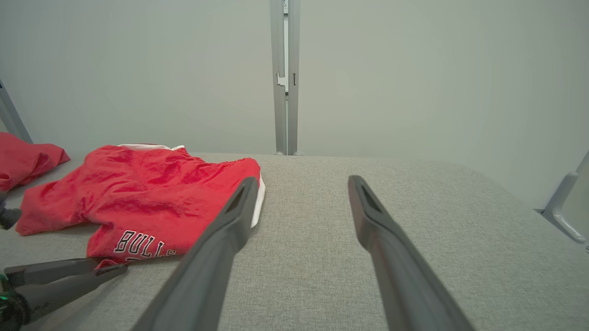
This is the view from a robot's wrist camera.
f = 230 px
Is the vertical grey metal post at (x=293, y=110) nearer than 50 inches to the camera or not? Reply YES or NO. YES
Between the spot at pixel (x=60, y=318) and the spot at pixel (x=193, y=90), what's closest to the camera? the spot at pixel (x=60, y=318)
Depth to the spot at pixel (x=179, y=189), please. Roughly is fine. 11 inches
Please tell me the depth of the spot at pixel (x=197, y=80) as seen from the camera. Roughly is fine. 28 inches
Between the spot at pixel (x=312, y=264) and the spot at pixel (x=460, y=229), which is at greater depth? the spot at pixel (x=460, y=229)
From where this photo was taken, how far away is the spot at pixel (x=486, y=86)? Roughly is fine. 26 inches
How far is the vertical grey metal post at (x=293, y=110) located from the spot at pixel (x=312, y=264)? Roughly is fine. 22 inches
